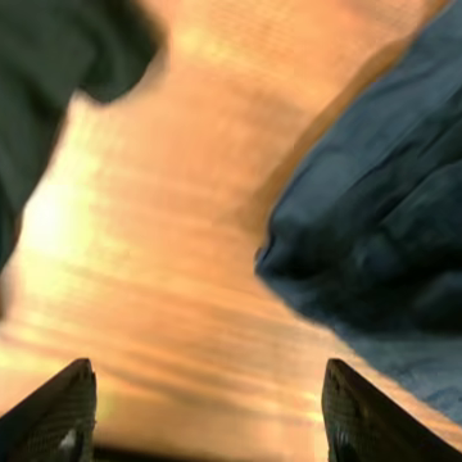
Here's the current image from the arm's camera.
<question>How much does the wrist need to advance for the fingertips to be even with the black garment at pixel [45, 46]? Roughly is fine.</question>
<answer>0.12 meters</answer>
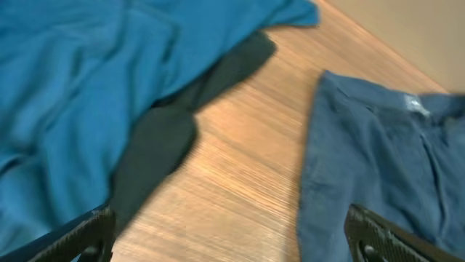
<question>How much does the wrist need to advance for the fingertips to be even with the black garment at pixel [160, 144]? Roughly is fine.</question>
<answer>0.13 meters</answer>
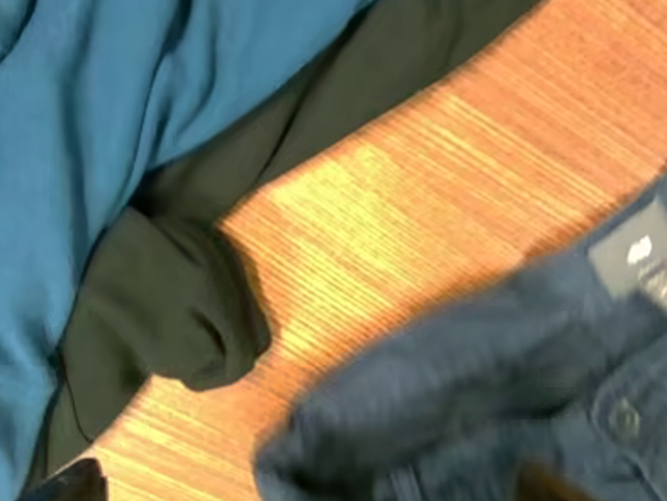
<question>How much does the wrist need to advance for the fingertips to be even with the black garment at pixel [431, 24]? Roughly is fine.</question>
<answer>0.16 meters</answer>
